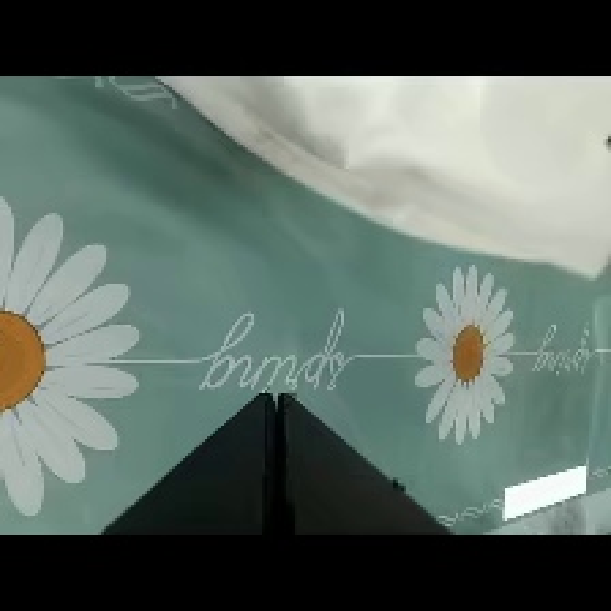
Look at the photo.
**Question:** Depth reading at the spot at (585, 489)?
**Answer:** 58.8 cm

**Question:** Quick one: depth of the spot at (481, 339)?
**Answer:** 45.8 cm

**Question:** Camera distance of the spot at (34, 290)?
**Answer:** 25.0 cm

**Question:** Where along the depth axis is the spot at (375, 276), counting from the camera?
**Answer:** 38.0 cm

